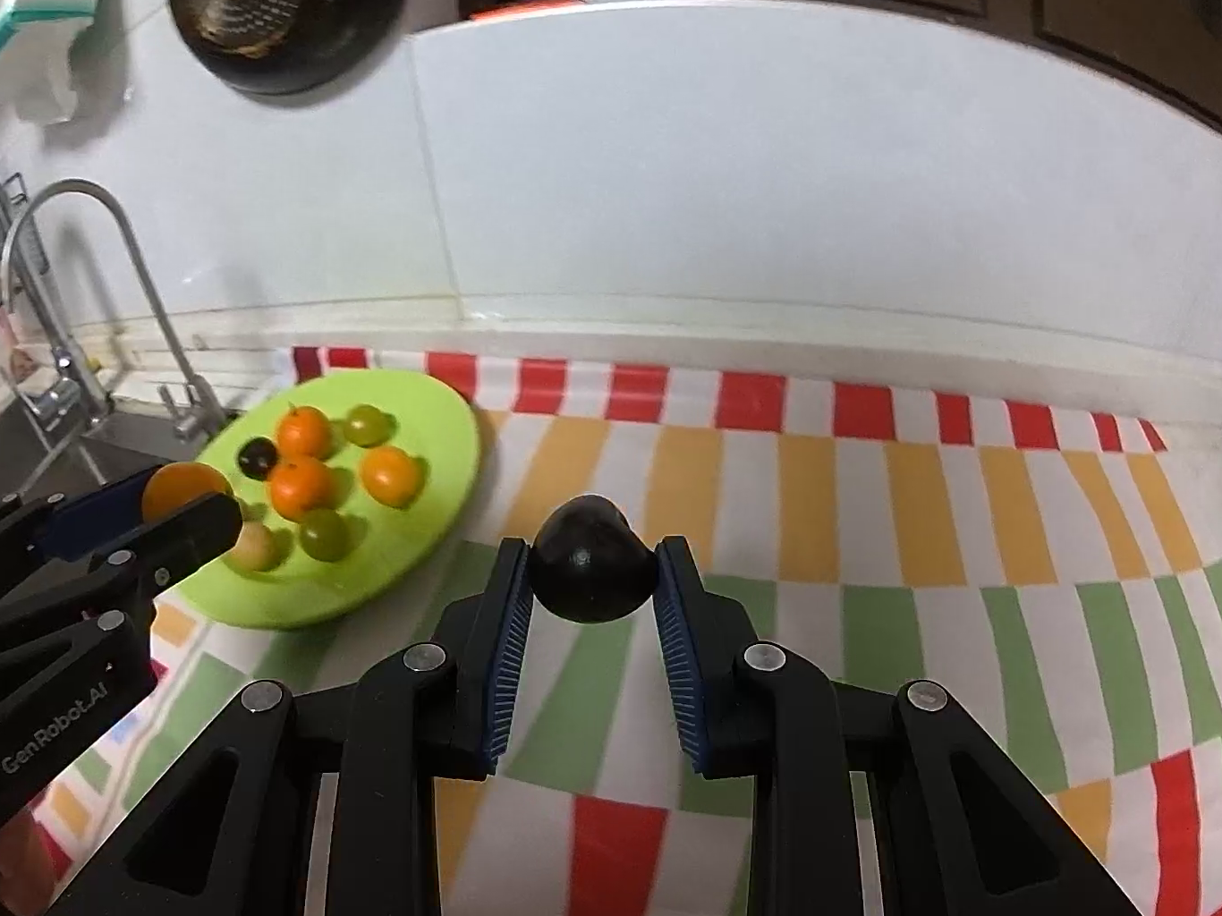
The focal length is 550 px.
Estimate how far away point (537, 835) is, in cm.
15.7
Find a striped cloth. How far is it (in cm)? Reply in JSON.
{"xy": [1033, 558], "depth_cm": 21.9}
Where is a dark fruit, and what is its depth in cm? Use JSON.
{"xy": [591, 571], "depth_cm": 10.7}
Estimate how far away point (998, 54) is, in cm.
19.4
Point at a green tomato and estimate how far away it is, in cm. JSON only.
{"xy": [323, 530], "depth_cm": 25.5}
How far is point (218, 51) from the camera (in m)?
0.240
